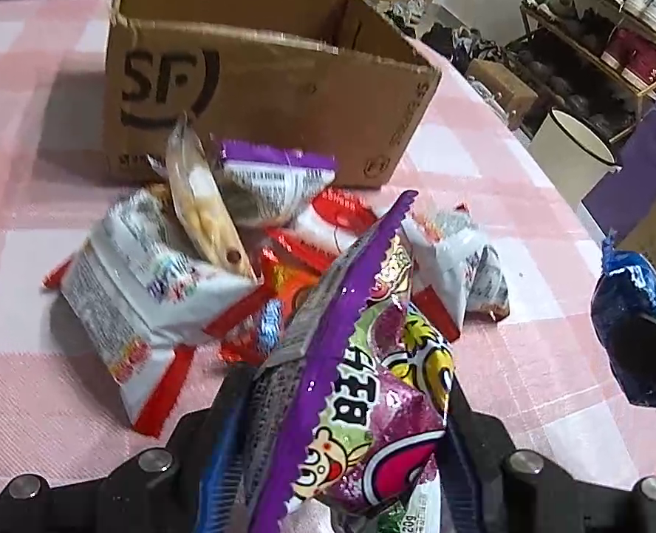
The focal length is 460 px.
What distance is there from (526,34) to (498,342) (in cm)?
266.7

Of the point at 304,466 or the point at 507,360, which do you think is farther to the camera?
the point at 507,360

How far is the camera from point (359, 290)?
0.108 m

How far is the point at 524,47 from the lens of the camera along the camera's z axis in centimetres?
227.1

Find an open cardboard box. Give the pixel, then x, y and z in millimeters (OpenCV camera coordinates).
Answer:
(266, 75), at (-44, -134, 300)

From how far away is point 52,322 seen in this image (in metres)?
0.245

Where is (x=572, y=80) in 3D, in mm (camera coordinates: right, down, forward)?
(1287, -987, 2037)

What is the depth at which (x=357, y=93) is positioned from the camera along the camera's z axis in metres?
0.337

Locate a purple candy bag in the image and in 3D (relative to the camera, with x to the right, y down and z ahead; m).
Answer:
(354,385), at (0.006, 0.027, 0.101)

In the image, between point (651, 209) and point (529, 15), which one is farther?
point (529, 15)

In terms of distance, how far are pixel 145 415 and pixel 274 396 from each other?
5.85 inches

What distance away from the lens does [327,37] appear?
0.470 m

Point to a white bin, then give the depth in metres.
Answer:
[576, 148], 1.410 metres

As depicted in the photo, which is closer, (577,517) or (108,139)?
(577,517)

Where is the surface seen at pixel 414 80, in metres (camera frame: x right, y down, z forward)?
(0.068, -0.148, 0.339)

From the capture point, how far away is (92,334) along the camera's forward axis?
0.715ft

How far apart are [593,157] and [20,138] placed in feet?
5.352

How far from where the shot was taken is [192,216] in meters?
0.220

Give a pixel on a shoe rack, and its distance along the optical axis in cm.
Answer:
[628, 8], 152.4 cm

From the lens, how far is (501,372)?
324 mm
